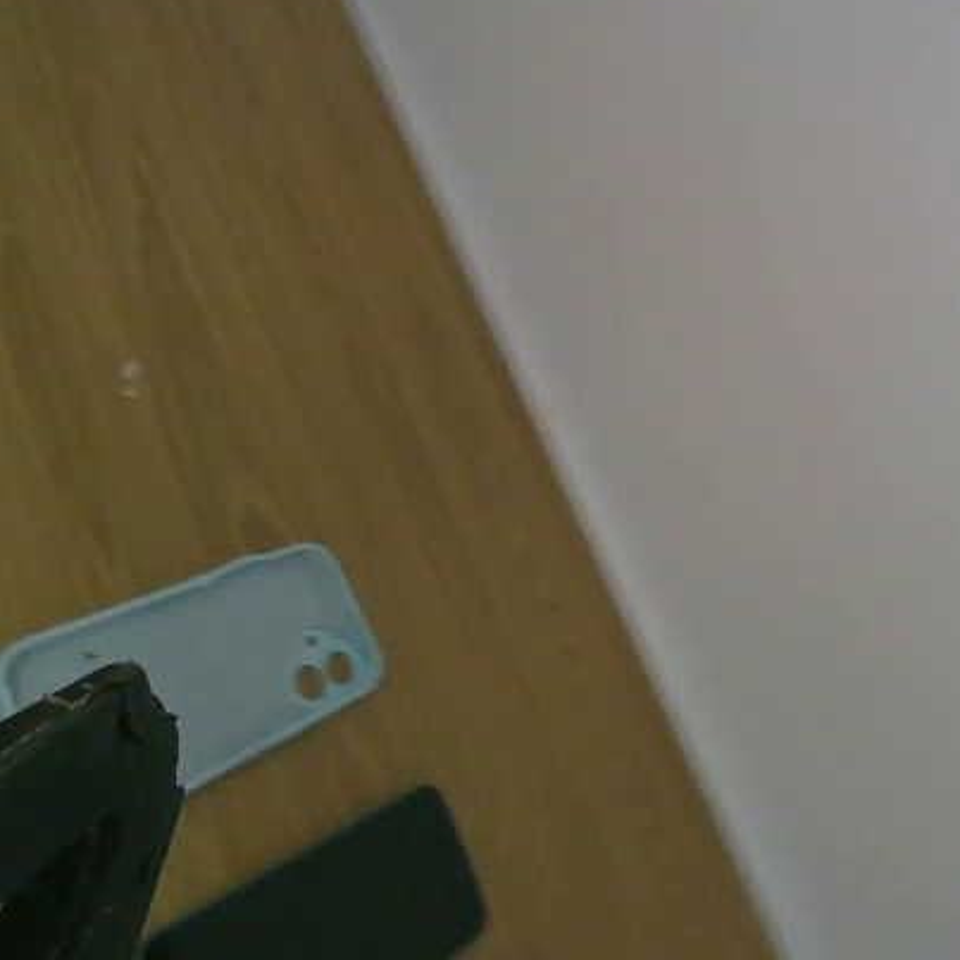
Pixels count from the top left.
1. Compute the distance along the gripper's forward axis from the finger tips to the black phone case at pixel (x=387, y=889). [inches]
I'd say 7.4 inches.
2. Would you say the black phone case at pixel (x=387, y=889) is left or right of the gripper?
The answer is left.
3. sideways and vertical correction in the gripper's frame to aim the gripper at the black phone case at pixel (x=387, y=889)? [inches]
Move 3.8 inches to the left and 11.4 inches down.
